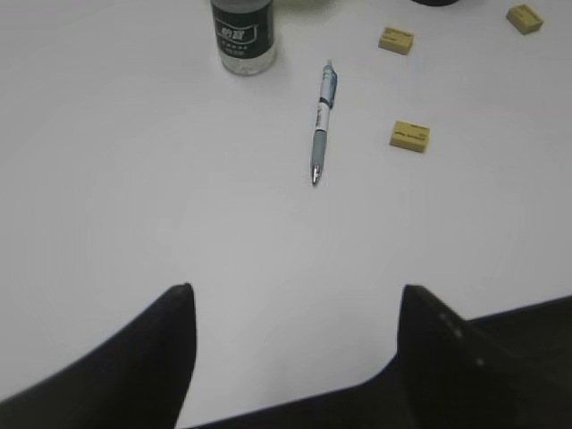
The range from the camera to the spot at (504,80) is 44.8 cm.
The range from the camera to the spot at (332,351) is 32.3 cm.
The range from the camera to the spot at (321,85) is 44.8 cm.
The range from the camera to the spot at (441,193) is 38.6 cm.
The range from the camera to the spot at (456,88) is 44.4 cm.
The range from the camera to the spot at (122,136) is 42.0 cm.
